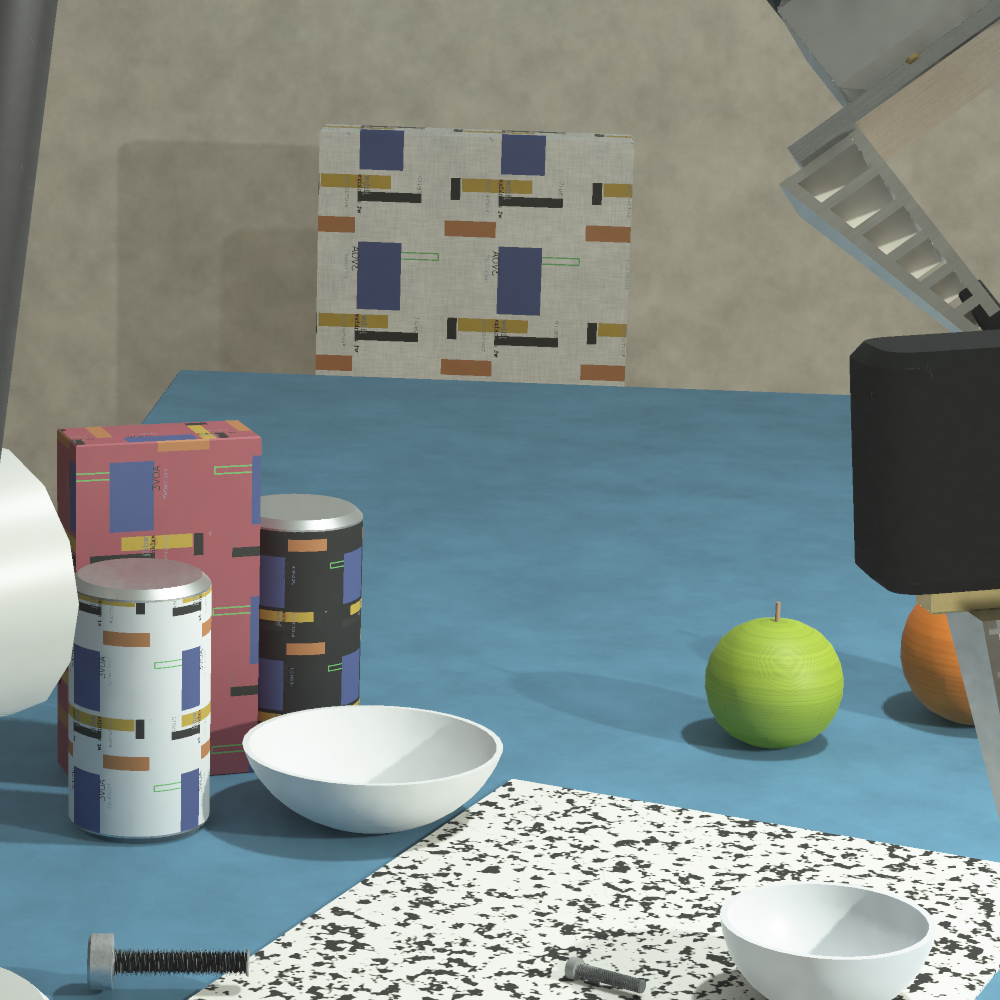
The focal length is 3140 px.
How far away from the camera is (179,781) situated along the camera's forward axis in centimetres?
145.5

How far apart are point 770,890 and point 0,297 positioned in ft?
2.425

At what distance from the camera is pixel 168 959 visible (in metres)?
1.278

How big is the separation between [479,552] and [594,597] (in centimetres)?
12.4

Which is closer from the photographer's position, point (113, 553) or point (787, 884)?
point (787, 884)

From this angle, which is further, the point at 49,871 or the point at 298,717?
the point at 298,717

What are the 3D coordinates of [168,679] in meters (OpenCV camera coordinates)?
(-0.152, 0.082, 1.440)

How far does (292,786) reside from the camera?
1.450m

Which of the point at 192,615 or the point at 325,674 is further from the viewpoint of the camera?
the point at 325,674

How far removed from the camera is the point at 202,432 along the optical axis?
60.24 inches

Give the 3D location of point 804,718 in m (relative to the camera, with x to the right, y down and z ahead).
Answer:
(0.155, 0.111, 1.601)

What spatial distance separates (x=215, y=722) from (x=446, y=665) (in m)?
0.236

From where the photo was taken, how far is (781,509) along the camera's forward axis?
7.055ft

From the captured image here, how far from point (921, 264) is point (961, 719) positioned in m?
0.928

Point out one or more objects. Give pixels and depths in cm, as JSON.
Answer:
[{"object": "can", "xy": [309, 603], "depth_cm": 157.4}]

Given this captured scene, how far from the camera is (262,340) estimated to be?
448.6 centimetres

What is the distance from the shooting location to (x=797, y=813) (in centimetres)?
153.0

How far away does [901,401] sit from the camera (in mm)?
623
